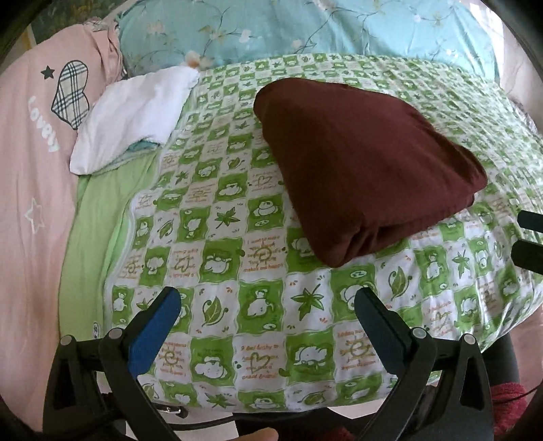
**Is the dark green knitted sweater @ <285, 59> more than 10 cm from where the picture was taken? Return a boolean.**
No dark green knitted sweater in view.

**Point to a maroon garment, then give the depth in centimetres.**
<367, 166>, 14.8 cm

